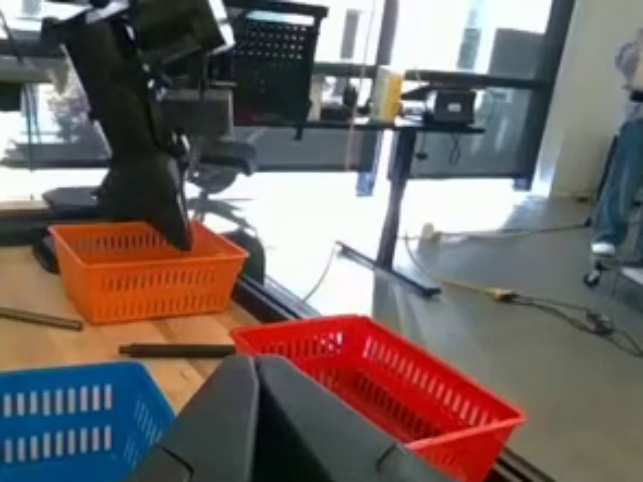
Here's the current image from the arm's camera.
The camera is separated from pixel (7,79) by 1.04 m.
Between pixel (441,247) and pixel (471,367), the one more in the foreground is pixel (471,367).
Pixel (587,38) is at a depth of 5.22 m.
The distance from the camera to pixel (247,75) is 2.48 m.
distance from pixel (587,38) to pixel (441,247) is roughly 2.08 m
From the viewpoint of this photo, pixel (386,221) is 3.61 m away.
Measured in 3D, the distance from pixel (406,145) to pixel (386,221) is 0.39 m.
